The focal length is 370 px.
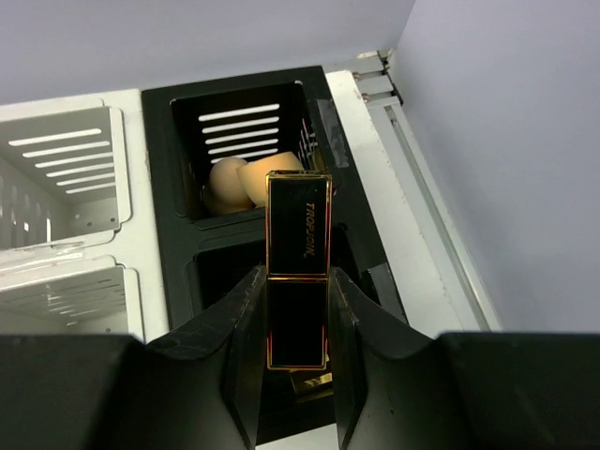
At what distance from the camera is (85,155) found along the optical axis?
234 millimetres

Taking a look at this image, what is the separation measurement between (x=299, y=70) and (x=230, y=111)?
48 mm

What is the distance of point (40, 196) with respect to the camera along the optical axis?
9.91 inches

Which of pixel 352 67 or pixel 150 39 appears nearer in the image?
pixel 150 39

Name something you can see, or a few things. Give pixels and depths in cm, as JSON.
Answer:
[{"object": "black slatted organizer", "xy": [178, 197], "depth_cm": 18.4}, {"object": "black-gold case", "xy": [298, 253], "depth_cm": 13.1}]

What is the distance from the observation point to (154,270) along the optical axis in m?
0.170

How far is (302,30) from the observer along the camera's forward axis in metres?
0.363

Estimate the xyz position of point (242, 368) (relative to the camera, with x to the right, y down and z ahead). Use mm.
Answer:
(-12, 32, 80)

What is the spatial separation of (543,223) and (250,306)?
0.899 ft

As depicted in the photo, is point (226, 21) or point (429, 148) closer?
point (226, 21)

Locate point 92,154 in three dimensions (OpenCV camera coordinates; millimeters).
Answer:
(-131, -44, 235)

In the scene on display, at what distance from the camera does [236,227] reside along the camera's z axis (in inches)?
7.11

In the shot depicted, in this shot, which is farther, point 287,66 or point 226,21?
point 287,66

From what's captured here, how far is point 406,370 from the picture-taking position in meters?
0.043

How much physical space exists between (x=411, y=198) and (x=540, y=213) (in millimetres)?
109

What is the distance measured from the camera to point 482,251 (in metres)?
0.349

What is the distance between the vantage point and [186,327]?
86 mm

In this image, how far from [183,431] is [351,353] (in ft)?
0.107
